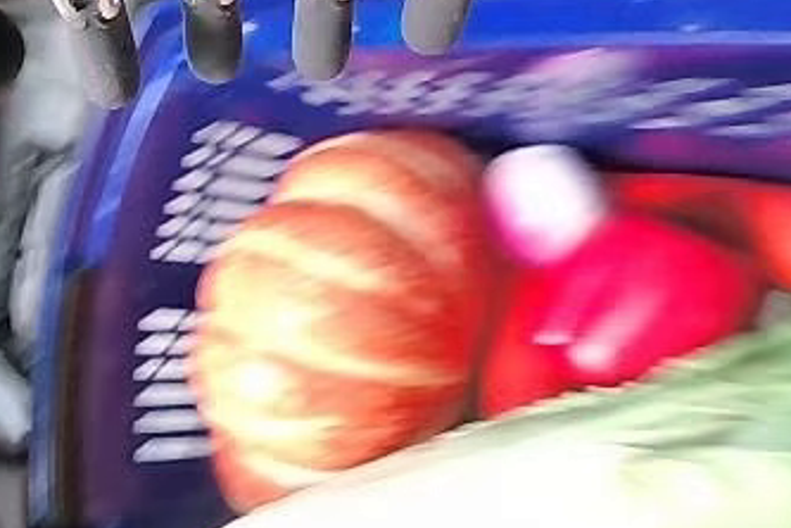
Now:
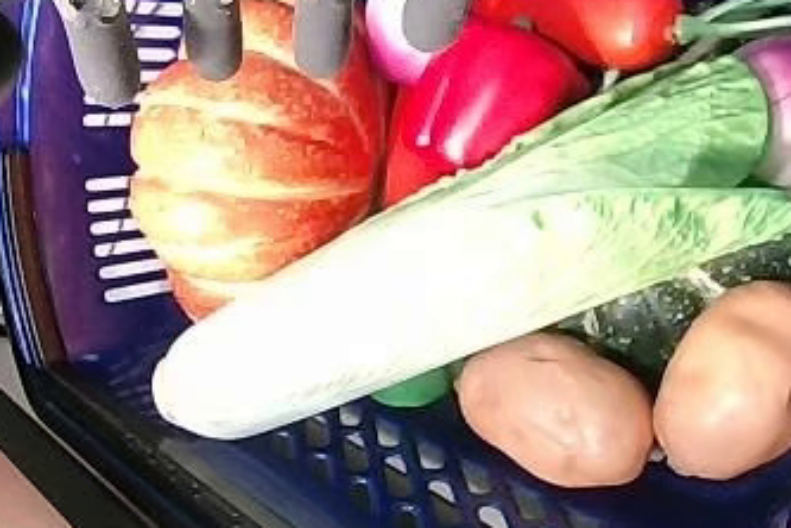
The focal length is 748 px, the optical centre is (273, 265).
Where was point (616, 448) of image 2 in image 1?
out of view
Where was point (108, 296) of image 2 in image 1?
[139, 452]
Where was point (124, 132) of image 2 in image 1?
[199, 270]
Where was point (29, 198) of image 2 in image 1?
[80, 329]
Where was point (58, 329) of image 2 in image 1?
[78, 486]
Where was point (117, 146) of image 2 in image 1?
[184, 280]
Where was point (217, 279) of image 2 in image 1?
[275, 462]
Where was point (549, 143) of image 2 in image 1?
[726, 379]
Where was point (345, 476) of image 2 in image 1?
out of view
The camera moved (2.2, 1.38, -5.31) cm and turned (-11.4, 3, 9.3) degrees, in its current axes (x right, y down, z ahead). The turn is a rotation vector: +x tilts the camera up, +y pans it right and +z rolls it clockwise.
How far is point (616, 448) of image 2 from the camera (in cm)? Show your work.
Match in image 1: out of view, so can't triangulate
Depth ≈ 33.1 cm
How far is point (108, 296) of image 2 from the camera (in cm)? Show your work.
Match in image 1: (139, 452)
Lens distortion: small
Without the rotation = (139, 452) rotated by (11.4, -3, -9.3) degrees = (123, 323)
Shift in y = 323 − 296 = 27 px
Pixels from centre = 323 − 265 = 58 px
Depth = (focal length × move down − pixels from centre × move ahead) / shift = (748 × 1.38 − 58 × (-5.31)) / 27 = (1032.24 − (-307.98)) / 27 = 1340.22 / 27 = 49.6 cm
